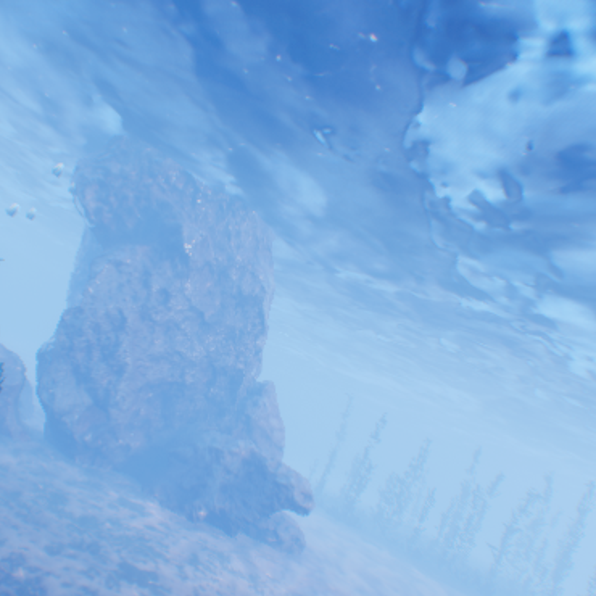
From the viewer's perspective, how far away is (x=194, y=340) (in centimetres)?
2153

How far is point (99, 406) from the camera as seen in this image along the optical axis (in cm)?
1851

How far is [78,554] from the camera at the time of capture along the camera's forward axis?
35.0 feet

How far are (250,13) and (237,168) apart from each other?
8.30 m

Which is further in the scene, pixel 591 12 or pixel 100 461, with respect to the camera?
pixel 100 461

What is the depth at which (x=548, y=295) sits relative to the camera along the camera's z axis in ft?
66.9

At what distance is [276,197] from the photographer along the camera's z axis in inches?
849

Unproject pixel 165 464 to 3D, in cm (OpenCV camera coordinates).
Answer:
(-561, 701, 2046)

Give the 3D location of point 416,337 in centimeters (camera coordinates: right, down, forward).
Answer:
(726, 270, 3387)

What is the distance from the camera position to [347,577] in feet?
64.3

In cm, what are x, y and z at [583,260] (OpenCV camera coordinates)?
(850, -102, 1703)

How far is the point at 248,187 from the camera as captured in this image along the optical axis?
2170 cm

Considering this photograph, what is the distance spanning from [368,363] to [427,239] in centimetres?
3200

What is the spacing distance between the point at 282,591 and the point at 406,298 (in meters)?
16.4

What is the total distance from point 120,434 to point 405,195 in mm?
13441

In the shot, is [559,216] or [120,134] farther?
[120,134]

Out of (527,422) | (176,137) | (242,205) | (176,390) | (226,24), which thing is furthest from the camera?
(527,422)

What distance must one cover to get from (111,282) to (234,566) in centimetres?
1134

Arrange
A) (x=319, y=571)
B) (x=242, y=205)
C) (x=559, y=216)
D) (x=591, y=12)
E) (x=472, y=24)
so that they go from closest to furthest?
(x=591, y=12)
(x=472, y=24)
(x=559, y=216)
(x=319, y=571)
(x=242, y=205)

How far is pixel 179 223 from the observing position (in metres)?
21.1

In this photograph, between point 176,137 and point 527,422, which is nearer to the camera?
point 176,137

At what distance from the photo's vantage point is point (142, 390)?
2003 centimetres

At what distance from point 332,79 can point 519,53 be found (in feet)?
14.2
